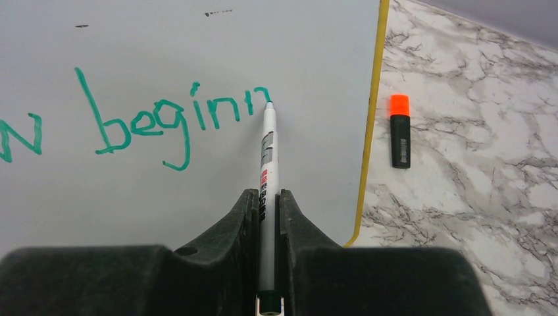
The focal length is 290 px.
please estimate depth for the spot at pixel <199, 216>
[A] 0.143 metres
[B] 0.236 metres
B
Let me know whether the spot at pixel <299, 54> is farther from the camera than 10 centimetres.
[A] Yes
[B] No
A
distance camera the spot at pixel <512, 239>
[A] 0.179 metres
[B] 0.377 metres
B
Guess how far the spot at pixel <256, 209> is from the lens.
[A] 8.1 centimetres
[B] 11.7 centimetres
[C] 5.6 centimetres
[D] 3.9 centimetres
B
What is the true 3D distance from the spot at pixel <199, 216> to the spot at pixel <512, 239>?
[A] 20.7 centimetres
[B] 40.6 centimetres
B
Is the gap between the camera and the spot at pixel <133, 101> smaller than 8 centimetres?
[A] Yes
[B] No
B
